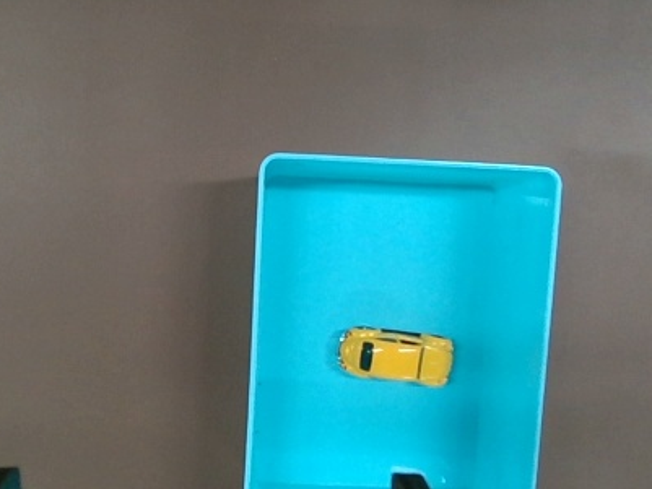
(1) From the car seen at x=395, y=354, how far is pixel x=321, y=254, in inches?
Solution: Approximately 4.6 inches.
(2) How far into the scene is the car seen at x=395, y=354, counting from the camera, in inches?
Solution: Approximately 22.8 inches.
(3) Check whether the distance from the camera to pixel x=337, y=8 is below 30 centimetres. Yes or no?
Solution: No.
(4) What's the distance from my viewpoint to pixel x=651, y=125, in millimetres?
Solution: Approximately 642 millimetres.
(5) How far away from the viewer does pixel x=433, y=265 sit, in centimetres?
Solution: Approximately 61.8 centimetres.
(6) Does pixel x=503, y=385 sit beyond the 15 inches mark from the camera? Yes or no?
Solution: Yes.
